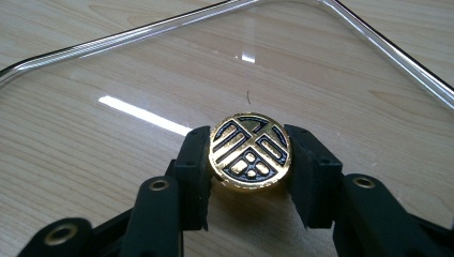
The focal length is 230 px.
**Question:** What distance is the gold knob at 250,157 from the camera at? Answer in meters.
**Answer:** 0.09 m.

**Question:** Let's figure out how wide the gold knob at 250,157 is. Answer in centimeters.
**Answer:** 3 cm.

